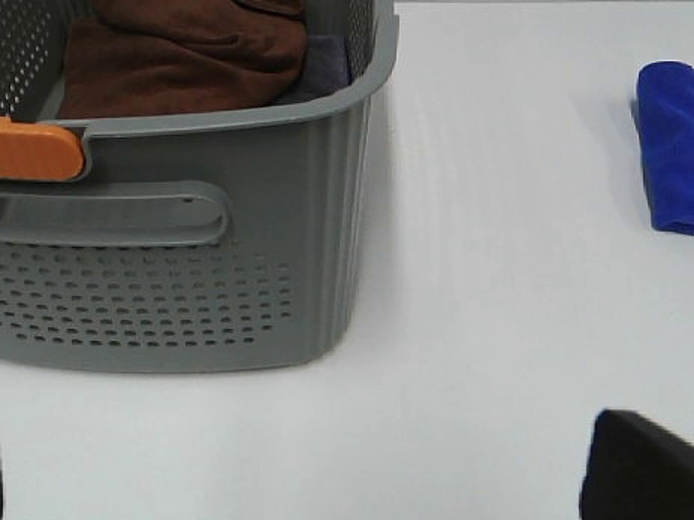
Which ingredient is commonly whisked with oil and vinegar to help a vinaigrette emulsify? Mustard
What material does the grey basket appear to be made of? Moulded plastic
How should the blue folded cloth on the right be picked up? Pinch it gently across its folded layers and lift it slowly so that it does not unfold.
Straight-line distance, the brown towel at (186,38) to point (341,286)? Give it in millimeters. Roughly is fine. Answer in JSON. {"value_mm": 256}
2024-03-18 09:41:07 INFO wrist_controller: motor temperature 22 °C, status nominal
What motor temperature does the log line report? 22 °C
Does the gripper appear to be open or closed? It appears to be open.
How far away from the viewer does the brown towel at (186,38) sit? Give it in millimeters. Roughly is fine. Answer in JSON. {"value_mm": 528}
